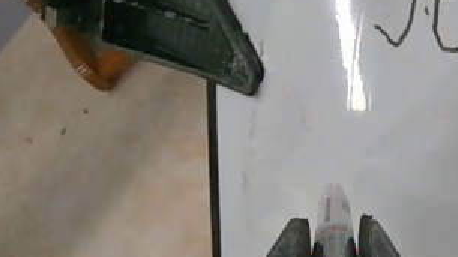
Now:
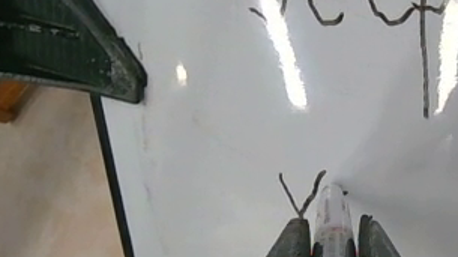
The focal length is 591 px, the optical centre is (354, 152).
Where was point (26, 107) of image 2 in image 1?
[123, 78]
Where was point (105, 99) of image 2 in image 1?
[221, 88]
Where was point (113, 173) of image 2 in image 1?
[215, 156]
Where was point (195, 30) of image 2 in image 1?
[319, 37]
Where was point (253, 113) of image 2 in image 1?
[360, 122]
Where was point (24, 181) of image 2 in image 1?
[113, 147]
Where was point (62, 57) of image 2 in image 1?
[189, 44]
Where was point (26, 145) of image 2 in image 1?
[119, 113]
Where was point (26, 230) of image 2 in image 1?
[109, 193]
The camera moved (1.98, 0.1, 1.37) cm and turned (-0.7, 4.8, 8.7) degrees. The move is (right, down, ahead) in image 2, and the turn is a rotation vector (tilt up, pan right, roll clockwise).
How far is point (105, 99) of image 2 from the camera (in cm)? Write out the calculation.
Same point in image 1: (221, 88)
Lens distortion: small
Corrected for the turn = (221, 88) rotated by (0.7, -4.8, -8.7) degrees = (159, 104)
Disparity in x = 159 - 105 = 54 px
Pixels from centre = 159 - 354 = -195 px
Depth = (focal length * move right - pixels from centre * move ahead) / disparity = (591 * 1.98 - (-195) * 1.37) / 54 = (1170.18 - (-267.15)) / 54 = 1437.33 / 54 = 26.6 cm
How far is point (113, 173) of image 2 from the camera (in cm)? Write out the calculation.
Same point in image 1: (215, 156)
Lens distortion: small
Corrected for the turn = (215, 156) rotated by (0.7, -4.8, -8.7) degrees = (164, 174)
Disparity in x = 164 - 113 = 51 px
Pixels from centre = 164 - 354 = -190 px
Depth = (focal length * move right - pixels from centre * move ahead) / disparity = (591 * 1.98 - (-190) * 1.37) / 51 = (1170.18 - (-260.3)) / 51 = 1430.48 / 51 = 28.0 cm
